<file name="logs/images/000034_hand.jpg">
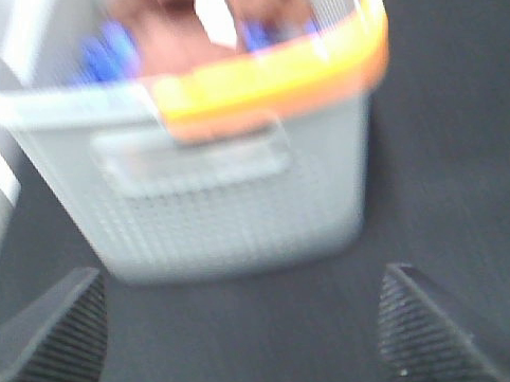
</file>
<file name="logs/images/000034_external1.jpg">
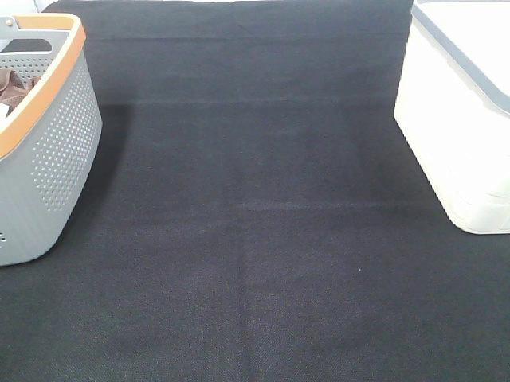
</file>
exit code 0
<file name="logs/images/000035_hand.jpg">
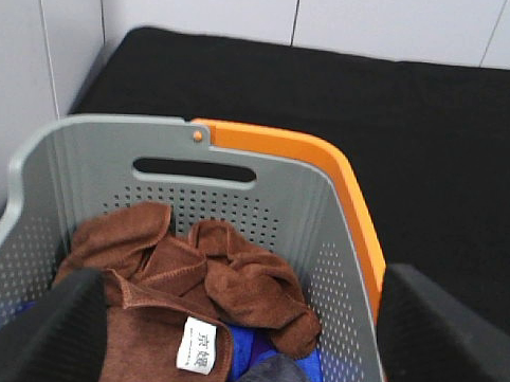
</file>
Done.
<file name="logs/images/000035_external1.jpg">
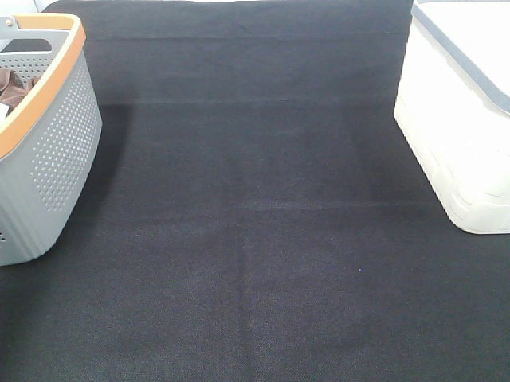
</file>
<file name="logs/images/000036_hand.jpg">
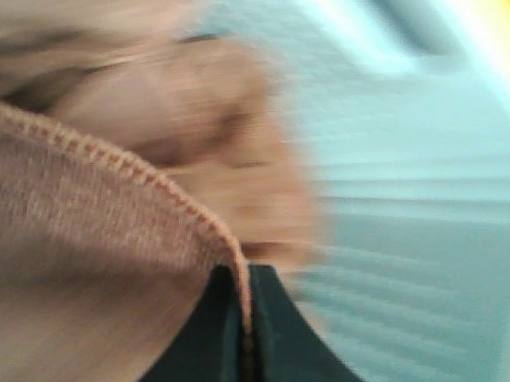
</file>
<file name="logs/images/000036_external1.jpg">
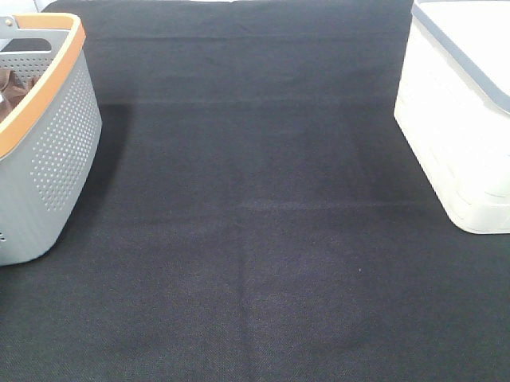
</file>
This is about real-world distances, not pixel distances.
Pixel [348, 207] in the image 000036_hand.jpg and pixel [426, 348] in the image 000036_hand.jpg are 3.0 inches apart.
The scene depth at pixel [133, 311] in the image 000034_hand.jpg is 17.1 inches.
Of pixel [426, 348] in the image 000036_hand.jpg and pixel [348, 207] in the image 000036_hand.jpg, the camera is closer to pixel [426, 348] in the image 000036_hand.jpg.
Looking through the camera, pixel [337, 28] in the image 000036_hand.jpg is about 7.1 inches away.
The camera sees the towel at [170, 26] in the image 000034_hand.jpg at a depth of 20.0 inches.
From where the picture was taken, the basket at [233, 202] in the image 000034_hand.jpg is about 14.9 inches away.
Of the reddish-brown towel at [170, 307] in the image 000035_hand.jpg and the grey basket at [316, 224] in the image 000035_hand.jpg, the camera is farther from the grey basket.
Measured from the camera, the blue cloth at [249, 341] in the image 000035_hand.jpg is 17.8 inches away.
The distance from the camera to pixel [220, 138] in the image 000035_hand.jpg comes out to 18.2 inches.
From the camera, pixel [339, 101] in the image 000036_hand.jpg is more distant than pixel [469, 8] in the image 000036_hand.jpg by 2.5 inches.
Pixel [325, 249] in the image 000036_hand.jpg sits 10.4 inches from the camera.
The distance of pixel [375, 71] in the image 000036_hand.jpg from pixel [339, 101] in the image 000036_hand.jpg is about 1.0 inches.
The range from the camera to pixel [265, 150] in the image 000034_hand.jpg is 13.5 inches.
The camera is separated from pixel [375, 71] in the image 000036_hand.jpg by 7.6 inches.
